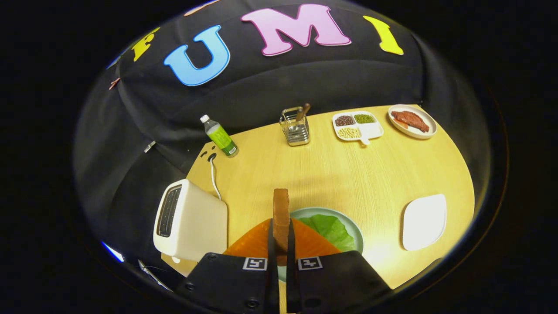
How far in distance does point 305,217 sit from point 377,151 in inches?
11.18

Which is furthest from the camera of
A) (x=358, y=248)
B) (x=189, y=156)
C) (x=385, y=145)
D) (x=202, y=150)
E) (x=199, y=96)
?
(x=189, y=156)

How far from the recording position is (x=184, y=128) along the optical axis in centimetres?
66.6

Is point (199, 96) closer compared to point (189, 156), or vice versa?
point (199, 96)

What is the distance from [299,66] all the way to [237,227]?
65.1 cm

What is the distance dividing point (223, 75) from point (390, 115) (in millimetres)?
675

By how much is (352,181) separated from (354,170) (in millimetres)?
37

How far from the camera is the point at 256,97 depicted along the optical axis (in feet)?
1.791

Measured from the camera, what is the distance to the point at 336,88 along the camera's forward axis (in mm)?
496

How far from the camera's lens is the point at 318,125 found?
50.6 centimetres

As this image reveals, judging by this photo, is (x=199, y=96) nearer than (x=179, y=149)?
Yes

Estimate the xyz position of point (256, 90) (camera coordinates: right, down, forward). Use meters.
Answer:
(-0.114, -0.344, 0.521)

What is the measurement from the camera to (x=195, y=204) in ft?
0.781

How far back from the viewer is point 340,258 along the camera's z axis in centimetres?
6.3

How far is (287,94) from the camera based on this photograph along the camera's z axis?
535 mm

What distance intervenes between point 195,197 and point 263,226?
0.665ft

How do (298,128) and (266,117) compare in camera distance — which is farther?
(266,117)

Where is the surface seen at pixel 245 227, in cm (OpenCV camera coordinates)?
(-9.5, 18.8, 31.7)

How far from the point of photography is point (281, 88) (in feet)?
1.677

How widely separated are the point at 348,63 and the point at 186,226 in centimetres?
76.2

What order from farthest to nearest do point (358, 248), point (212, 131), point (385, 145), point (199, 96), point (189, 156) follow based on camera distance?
point (189, 156) → point (199, 96) → point (212, 131) → point (385, 145) → point (358, 248)

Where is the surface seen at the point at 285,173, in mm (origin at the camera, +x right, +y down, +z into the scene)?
(7, 36, 402)

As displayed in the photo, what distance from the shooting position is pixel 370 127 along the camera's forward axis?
39.0 cm
